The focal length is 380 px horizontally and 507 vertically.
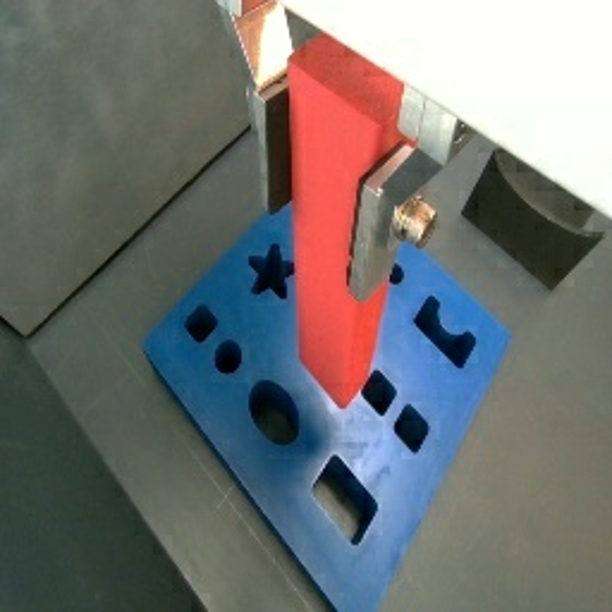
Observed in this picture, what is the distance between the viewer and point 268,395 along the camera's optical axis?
1.062ft

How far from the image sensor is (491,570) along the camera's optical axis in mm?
307

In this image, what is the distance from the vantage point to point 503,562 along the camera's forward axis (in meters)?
0.31

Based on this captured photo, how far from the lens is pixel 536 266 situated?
416 mm

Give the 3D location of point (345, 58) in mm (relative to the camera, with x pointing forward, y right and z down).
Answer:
(125, 16, -63)

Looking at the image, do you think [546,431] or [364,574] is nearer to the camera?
[364,574]

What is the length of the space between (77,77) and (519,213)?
45.7cm

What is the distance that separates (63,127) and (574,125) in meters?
0.40

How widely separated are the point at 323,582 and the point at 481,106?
247 mm

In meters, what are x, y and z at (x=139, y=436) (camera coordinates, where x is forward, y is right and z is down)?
(0.324, -0.138, 0.083)

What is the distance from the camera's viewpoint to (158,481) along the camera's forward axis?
1.023 ft

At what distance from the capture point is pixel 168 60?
39.6 cm

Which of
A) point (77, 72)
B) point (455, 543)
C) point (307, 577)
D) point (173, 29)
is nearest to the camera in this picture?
point (307, 577)

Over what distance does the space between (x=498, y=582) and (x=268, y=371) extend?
0.752 feet

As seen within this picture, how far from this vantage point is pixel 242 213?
0.42 m

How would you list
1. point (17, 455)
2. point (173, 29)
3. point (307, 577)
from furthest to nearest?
point (173, 29) > point (307, 577) > point (17, 455)

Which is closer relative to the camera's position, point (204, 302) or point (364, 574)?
point (364, 574)

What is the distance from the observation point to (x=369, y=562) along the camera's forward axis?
0.26 m

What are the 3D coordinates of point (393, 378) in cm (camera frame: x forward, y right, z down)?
(31.0, 7.8, 4.4)

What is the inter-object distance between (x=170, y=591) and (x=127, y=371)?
0.491 feet

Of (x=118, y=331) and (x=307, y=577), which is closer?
(x=307, y=577)

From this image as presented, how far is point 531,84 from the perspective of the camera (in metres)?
0.06

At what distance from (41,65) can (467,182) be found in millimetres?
465
